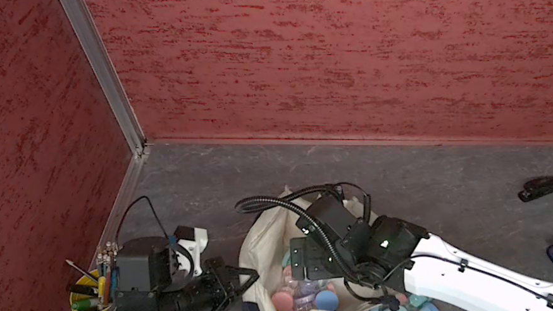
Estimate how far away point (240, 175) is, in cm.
116.6
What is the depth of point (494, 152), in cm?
122.0
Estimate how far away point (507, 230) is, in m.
1.061
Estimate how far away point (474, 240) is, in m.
1.051
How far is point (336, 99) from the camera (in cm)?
114.9
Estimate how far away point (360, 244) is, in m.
0.599
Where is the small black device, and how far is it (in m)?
(534, 188), 1.100 m
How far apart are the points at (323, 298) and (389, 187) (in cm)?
39.9
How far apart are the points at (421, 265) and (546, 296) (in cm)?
13.1
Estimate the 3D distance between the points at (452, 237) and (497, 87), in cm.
38.9
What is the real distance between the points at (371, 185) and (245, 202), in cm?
60.5
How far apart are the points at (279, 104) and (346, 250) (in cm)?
66.7
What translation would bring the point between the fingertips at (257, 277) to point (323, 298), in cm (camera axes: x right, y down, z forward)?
10.4, 5.8, 9.3
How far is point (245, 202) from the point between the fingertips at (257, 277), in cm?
22.0
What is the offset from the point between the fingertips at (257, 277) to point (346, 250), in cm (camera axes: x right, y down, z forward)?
14.2, -6.7, -16.4
